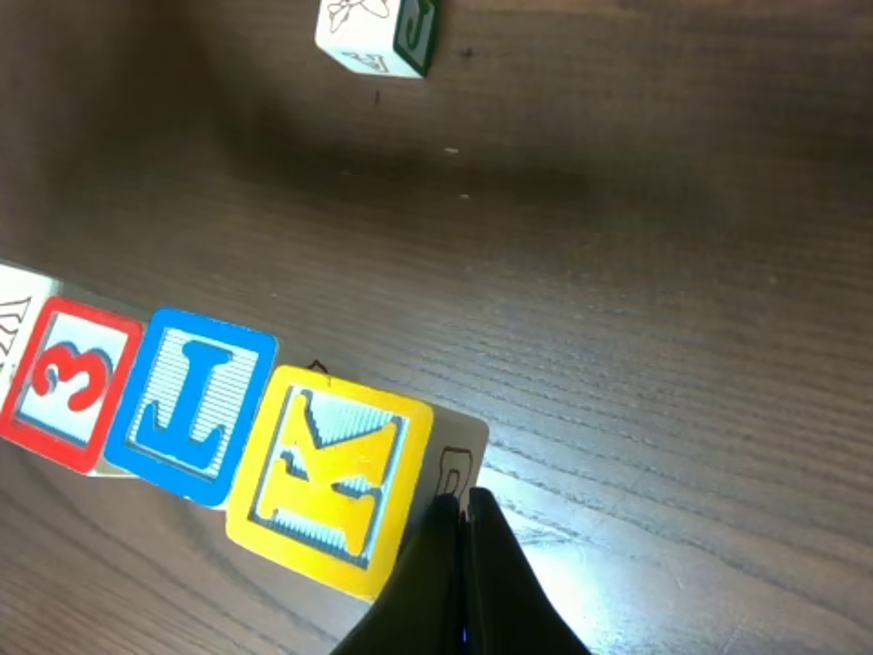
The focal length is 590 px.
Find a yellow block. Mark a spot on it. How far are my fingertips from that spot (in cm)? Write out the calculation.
Where the fingertips would meet: pixel (444, 542), depth: about 9.5 cm
Yellow block: pixel (331, 463), depth: about 8.7 cm
Forward = object depth - fingertip depth = 8.7 - 9.5 = -0.8 cm
Right of the fingertips: about -1.7 cm
Down from the fingertips: about -1.5 cm
Straight-line distance = sqrt(forward^2 + right^2 + down^2) = sqrt((-0.8)^2 + (-1.7)^2 + (-1.5)^2) = 2.4 cm
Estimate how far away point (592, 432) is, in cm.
20.2
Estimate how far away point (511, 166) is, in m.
0.208
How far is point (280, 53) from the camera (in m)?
0.236
